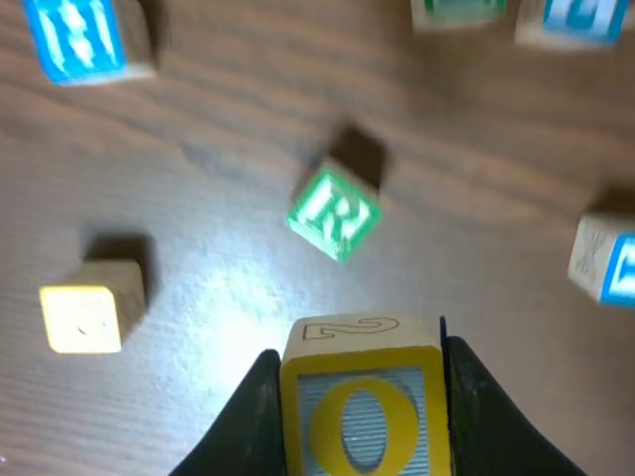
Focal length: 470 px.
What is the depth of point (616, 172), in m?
0.216
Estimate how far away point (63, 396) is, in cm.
24.2
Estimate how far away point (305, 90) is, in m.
0.205
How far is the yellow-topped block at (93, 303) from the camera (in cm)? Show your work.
Physical size ≈ 4.1 cm
Edges: (93, 262), (93, 352)
Size in the image = 352 − 262 = 90 px
Distance from the camera = focal length × physical size / size in the image = 470 × 4.1 / 90 = 21.4 cm
